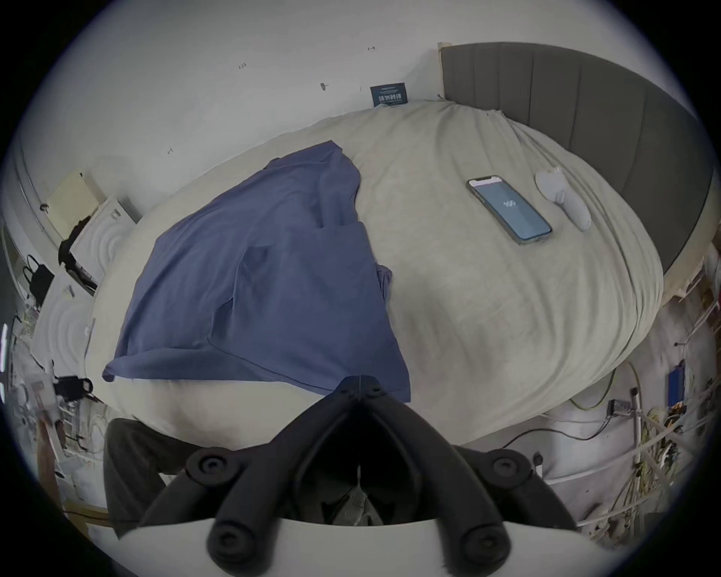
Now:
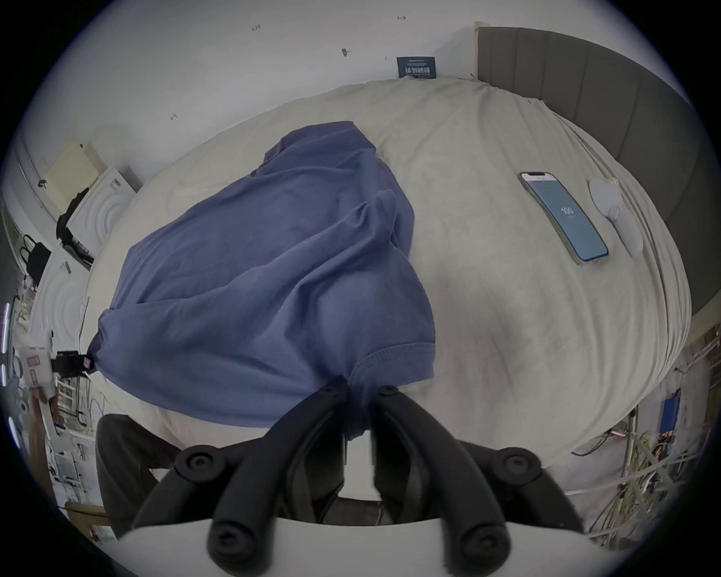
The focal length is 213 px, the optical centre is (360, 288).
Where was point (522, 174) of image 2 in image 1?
[469, 181]
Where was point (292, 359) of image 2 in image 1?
[293, 331]
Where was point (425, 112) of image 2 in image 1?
[392, 139]
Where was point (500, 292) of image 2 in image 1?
[444, 271]
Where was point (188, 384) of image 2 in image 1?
[207, 369]
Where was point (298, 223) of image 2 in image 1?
[293, 239]
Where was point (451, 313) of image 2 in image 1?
[406, 289]
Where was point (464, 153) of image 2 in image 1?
[421, 172]
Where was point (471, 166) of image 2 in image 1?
[425, 182]
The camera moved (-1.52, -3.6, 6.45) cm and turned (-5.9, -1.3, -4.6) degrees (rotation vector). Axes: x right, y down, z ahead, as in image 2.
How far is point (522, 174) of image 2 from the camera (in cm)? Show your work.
Same point in image 1: (469, 181)
Lens distortion: too large to triangulate
Depth by eye ~ 20.0 cm
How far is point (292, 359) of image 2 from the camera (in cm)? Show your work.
Same point in image 1: (293, 331)
Lens distortion: small
With the camera's turn undone = (293, 331) rotated by (5.9, 1.3, 4.6) degrees = (297, 303)
Parallax in y = 303 - 359 = -56 px
Pixels from centre = 303 - 288 = 15 px
Depth = (focal length * move down - pixels from centre * move ahead) / parallax = (213 * (-3.6) - 15 * 6.45) / (-56) = (-766.8 - 96.75) / (-56) = -863.55 / (-56) = 15.4 cm
